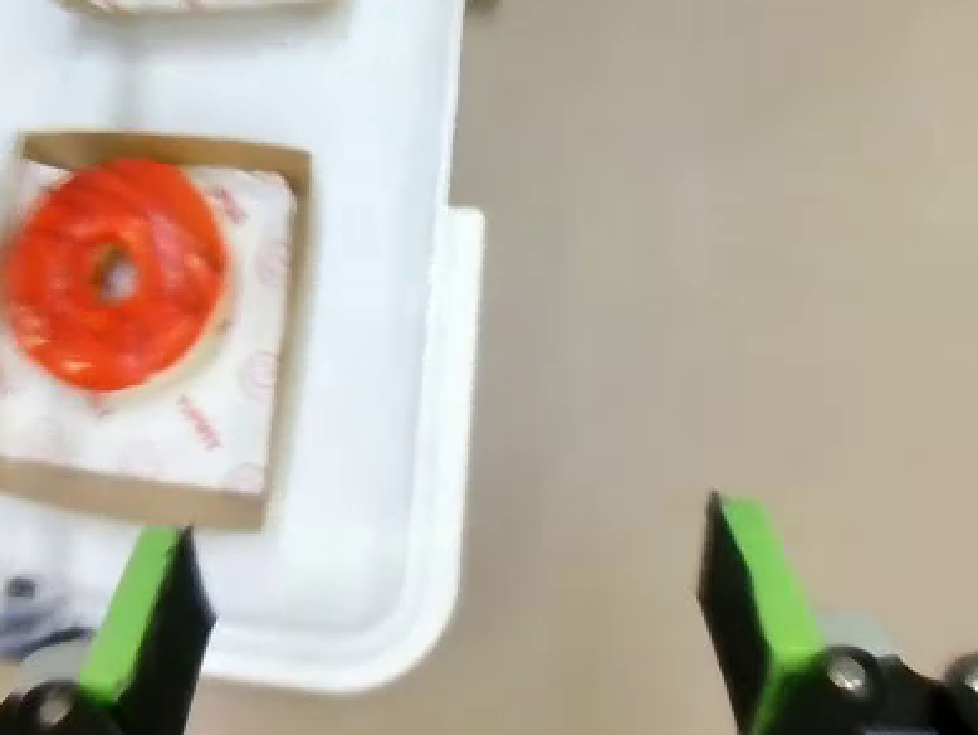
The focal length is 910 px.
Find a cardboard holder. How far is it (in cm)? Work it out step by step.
Pixel: (144, 502)
Edges: (113, 517), (160, 138)
Size in pixels = sqrt((160 - 113)**2 + (517 - 138)**2) = 382 px
Physical size ~ 14.9 cm
Distance = focal length * physical size / size in pixels = 910 * 14.9 / 382 = 35.5 cm
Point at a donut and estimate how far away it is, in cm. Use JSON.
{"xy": [116, 263], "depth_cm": 34.5}
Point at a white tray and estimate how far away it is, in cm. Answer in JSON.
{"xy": [335, 597], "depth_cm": 33.1}
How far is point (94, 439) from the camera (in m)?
0.354
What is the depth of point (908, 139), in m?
0.350
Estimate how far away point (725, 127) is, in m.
0.360
